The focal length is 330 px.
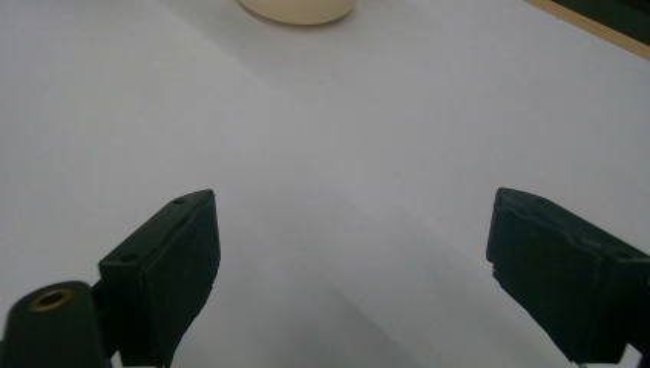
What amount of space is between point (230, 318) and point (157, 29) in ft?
0.64

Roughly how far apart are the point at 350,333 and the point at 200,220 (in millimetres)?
77

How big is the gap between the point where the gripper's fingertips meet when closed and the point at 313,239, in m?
0.04

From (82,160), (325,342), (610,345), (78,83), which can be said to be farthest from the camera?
(78,83)

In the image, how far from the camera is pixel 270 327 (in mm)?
124

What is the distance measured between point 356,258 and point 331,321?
0.095 ft

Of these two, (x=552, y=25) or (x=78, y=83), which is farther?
(x=552, y=25)

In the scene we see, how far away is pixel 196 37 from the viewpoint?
8.68 inches

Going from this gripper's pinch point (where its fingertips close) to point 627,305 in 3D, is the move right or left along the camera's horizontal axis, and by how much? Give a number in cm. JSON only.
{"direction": "right", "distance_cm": 4.8}

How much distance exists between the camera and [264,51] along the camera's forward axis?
223mm

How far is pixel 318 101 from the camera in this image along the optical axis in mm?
202

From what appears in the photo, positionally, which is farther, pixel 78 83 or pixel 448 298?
pixel 78 83

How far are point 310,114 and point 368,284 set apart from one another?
0.338 feet

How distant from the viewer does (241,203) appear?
153 mm

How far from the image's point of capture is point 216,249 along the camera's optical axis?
0.307 ft

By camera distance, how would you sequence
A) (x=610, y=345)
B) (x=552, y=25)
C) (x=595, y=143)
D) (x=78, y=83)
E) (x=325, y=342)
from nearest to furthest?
(x=610, y=345) → (x=325, y=342) → (x=78, y=83) → (x=595, y=143) → (x=552, y=25)

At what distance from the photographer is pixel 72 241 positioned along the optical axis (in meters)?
0.13

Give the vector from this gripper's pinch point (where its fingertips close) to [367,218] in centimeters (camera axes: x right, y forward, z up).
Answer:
(1.1, 4.7, -1.0)

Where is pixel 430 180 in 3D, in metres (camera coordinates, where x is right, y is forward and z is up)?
(0.057, 0.179, 0.002)

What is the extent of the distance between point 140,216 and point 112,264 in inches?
3.57

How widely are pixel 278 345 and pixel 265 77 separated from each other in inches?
6.06

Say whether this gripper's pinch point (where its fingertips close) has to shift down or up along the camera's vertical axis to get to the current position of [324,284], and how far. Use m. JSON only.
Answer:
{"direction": "down", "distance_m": 0.035}

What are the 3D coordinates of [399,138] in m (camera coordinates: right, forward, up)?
(0.044, 0.194, 0.026)

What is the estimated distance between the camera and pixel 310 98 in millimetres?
202

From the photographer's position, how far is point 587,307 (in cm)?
6.5

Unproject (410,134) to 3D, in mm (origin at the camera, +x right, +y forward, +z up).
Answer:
(51, 198, 29)

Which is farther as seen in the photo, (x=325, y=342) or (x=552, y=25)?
(x=552, y=25)
